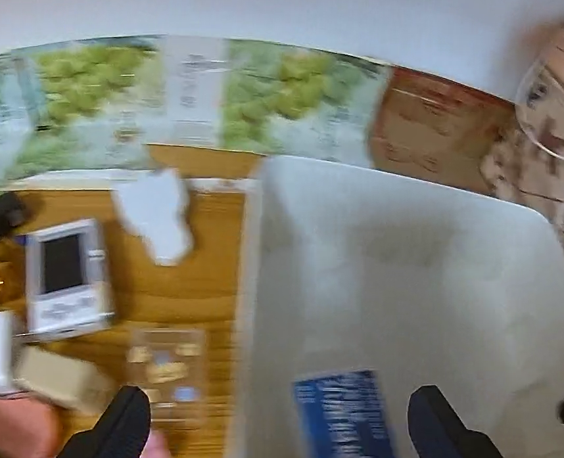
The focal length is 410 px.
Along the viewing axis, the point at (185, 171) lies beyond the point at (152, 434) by 0.17 m.
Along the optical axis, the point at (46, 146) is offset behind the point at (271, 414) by 0.15 m.
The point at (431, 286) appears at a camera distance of 0.33 m.
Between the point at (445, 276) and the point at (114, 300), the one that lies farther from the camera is the point at (445, 276).
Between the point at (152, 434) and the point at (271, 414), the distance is 0.07 m.
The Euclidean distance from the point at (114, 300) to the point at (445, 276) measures 0.27 m.
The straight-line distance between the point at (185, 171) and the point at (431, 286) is 0.25 m.
